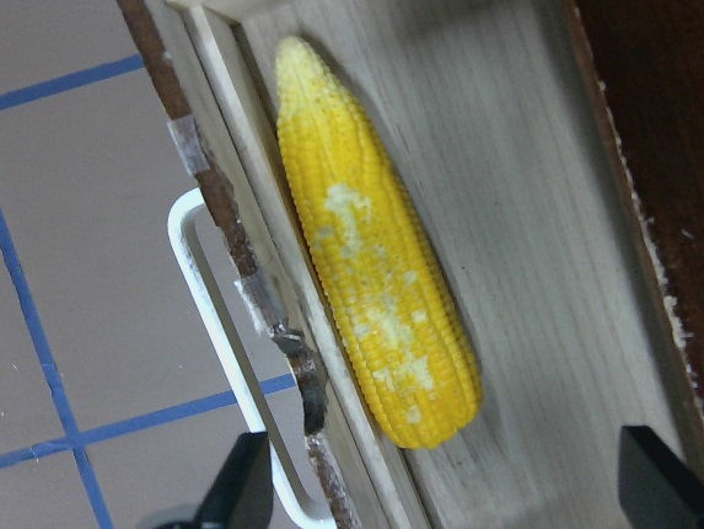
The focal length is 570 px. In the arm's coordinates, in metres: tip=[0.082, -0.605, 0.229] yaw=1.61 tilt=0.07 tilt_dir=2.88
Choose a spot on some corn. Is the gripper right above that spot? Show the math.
Corn: pixel (406, 341)
Spot straight below the gripper: (425, 370)
Gap right in the picture: about -0.008 m
Gap up in the picture: about 0.012 m
Picture right, in the arm's axes = (cos(yaw), sin(yaw)) = (cos(1.61), sin(1.61)) = (-0.039, 0.999)
Picture up, in the arm's axes = (-sin(yaw), cos(yaw)) = (-0.999, -0.039)
Move = gap right * picture right + gap up * picture up = -0.008 * (-0.039, 0.999) + 0.012 * (-0.999, -0.039) = (-0.012, -0.008) m
Goal = tip + move = (0.082, -0.605) + (-0.012, -0.008) = (0.070, -0.613) m
Distance to move = sqrt((-0.012)^2 + (-0.008)^2) = 0.014 m
Lined up (within 0.02 m)? 0.014 < 0.02, so yes
